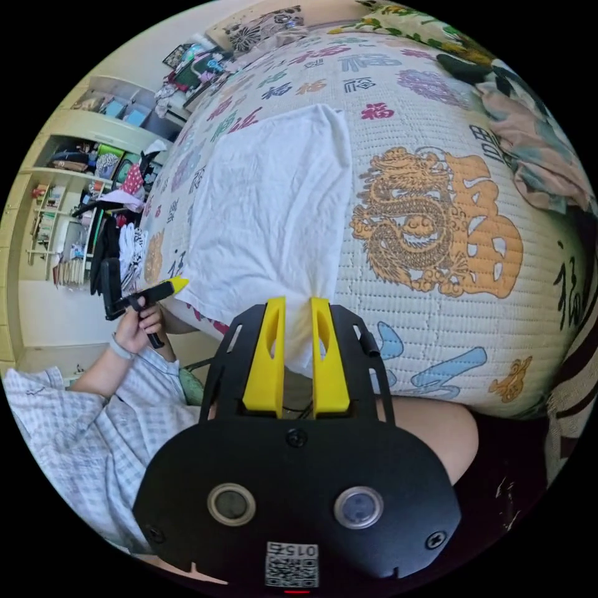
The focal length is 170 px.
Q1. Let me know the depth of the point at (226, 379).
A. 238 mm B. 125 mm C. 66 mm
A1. C.

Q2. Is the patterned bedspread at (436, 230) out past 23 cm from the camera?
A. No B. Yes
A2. A.

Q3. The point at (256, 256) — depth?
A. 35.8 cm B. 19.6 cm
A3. B.

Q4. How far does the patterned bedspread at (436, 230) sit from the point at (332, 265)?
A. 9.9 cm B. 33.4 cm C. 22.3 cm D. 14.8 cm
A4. A.

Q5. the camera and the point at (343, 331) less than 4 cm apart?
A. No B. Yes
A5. A.

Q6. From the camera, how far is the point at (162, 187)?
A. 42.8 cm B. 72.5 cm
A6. A.

